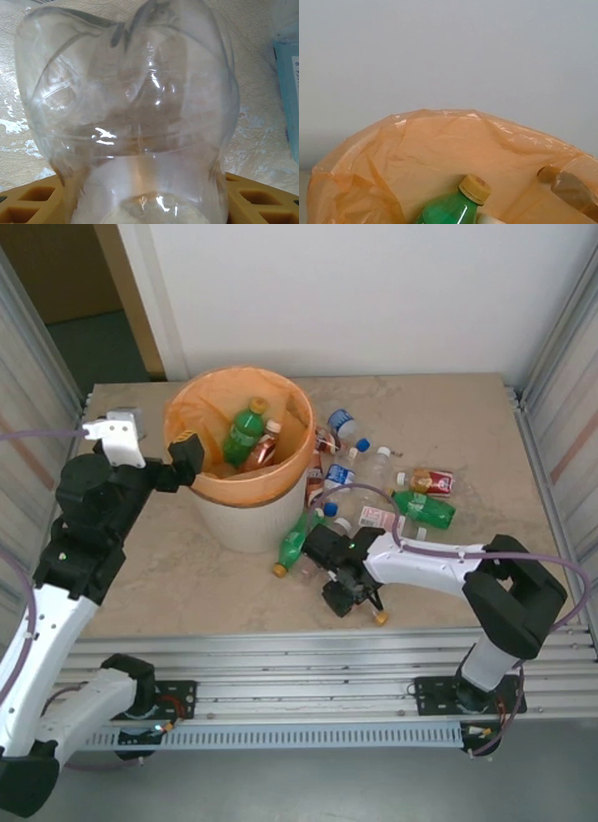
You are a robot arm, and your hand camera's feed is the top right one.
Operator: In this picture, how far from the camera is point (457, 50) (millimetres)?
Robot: 641 mm
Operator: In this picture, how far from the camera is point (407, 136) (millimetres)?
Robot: 309 mm
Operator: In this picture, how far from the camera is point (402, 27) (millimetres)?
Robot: 591 mm
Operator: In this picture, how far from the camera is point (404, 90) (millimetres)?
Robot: 651 mm
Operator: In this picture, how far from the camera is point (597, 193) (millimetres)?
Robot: 308 mm
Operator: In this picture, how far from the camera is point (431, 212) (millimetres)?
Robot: 343 mm
